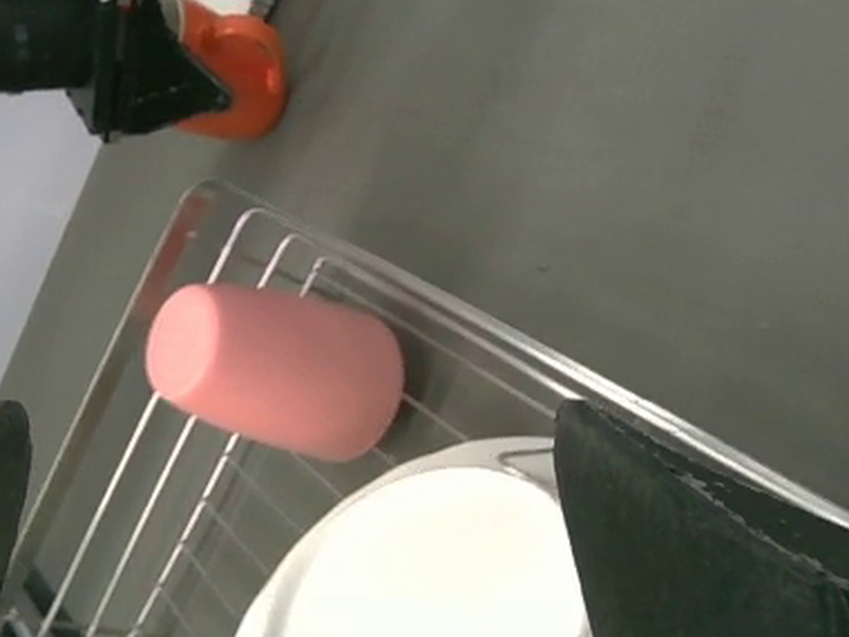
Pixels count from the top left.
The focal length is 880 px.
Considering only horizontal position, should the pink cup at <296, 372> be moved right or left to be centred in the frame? right
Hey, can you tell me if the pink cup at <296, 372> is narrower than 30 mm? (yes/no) no
